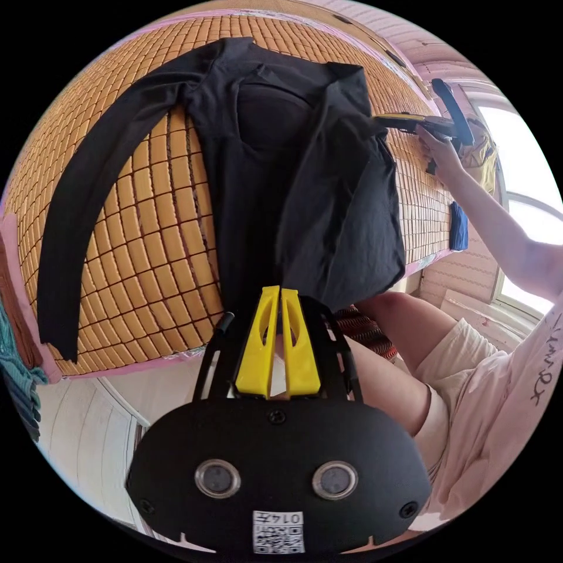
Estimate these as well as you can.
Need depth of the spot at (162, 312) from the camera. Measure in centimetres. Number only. 18.7
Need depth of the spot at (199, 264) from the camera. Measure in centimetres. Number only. 19.2
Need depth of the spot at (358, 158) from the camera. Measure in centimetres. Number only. 21.6
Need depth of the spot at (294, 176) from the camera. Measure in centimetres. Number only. 19.7
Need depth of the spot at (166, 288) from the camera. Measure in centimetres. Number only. 18.2
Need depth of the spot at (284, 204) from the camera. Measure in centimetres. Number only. 20.8
